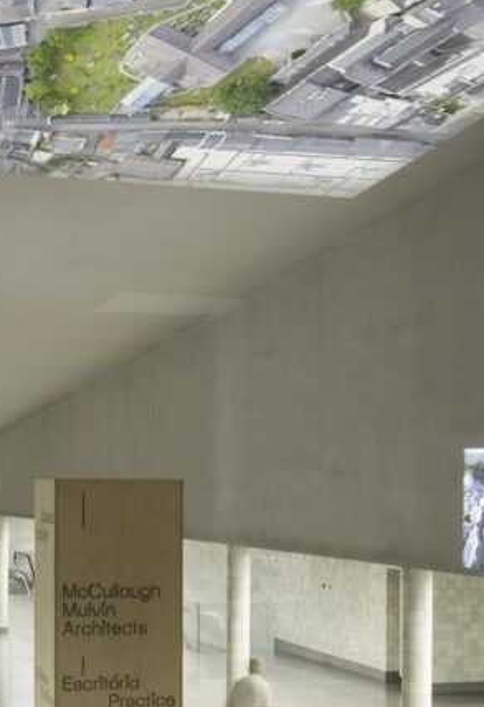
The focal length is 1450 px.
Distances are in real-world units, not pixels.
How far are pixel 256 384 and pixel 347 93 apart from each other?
24.9 ft

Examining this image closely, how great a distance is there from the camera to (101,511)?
11.5 meters

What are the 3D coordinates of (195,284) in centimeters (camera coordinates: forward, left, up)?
(1654, 52, 78)

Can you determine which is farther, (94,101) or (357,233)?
(357,233)

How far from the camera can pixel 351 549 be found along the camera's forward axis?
14397mm

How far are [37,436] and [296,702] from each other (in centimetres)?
721

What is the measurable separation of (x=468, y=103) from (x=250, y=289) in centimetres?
706

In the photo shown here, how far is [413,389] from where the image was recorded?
13.2 m

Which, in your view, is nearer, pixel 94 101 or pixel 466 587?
pixel 94 101

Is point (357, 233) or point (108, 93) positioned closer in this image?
point (108, 93)

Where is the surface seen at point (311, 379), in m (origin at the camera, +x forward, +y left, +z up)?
(15.60, -0.75, -0.28)

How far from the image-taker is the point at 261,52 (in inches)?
356

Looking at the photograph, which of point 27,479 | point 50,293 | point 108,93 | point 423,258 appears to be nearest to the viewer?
point 108,93

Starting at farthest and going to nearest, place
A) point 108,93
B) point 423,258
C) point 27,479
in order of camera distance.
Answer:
point 27,479, point 423,258, point 108,93

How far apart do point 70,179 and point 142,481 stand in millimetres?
2544

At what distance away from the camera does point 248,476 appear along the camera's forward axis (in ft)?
56.3

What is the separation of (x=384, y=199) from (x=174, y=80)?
4063 mm

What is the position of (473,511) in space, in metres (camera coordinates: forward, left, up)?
(11.92, -1.92, -1.31)

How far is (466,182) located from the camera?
40.3 ft

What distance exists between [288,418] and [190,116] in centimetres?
642

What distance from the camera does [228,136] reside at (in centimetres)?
1075

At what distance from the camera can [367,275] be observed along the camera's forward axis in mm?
14317

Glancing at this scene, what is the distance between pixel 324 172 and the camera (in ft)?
39.4
